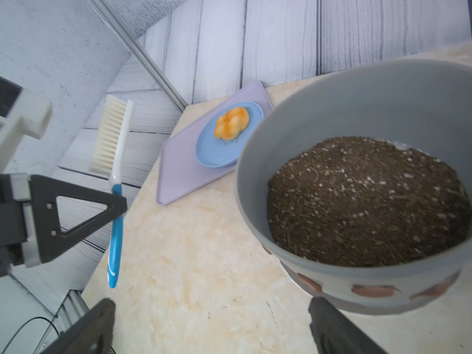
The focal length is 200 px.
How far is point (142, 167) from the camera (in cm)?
71.8
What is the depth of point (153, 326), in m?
0.391
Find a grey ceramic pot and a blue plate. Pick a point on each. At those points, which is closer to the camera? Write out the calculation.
Grey ceramic pot: at (423, 103), depth ≈ 17.5 cm
Blue plate: at (219, 152), depth ≈ 50.7 cm
Compare the depths: 17.5 < 50.7
Closer: grey ceramic pot
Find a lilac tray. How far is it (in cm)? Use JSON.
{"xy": [183, 175], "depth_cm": 55.6}
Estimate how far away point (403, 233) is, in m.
0.175
